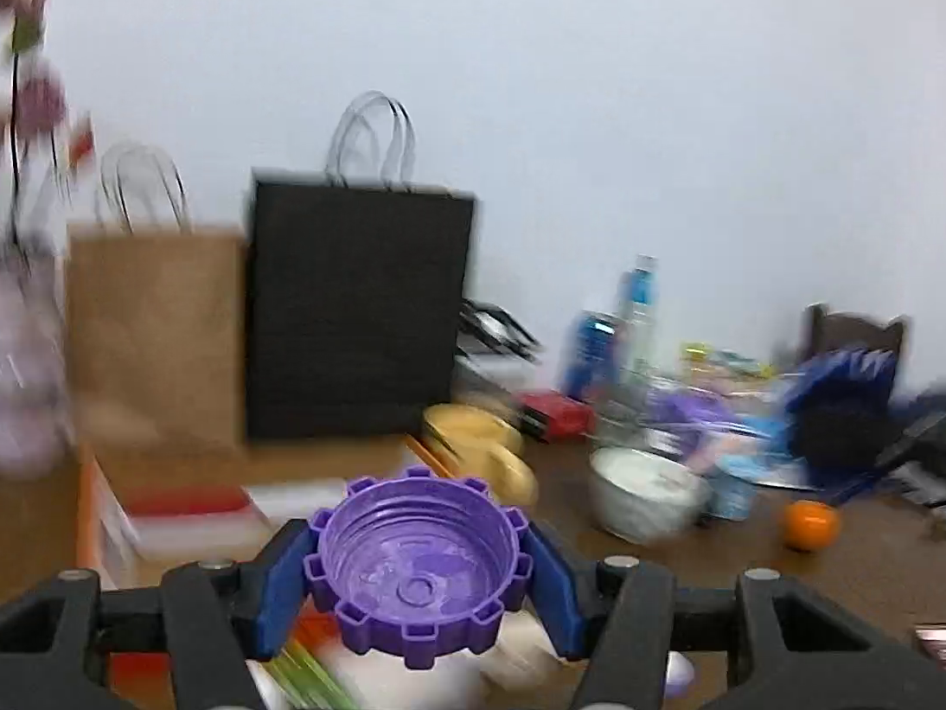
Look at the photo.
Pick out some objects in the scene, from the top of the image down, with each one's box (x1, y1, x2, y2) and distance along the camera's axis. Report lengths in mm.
- black paper bag: [246, 178, 476, 439], 711 mm
- brown paper bag: [65, 228, 245, 448], 679 mm
- clear plastic bottle: [623, 256, 657, 384], 961 mm
- blue can: [560, 312, 617, 403], 946 mm
- red package: [518, 390, 593, 443], 878 mm
- yellow mug: [425, 404, 538, 506], 688 mm
- white bowl: [590, 447, 707, 545], 624 mm
- orange fruit: [783, 500, 841, 553], 640 mm

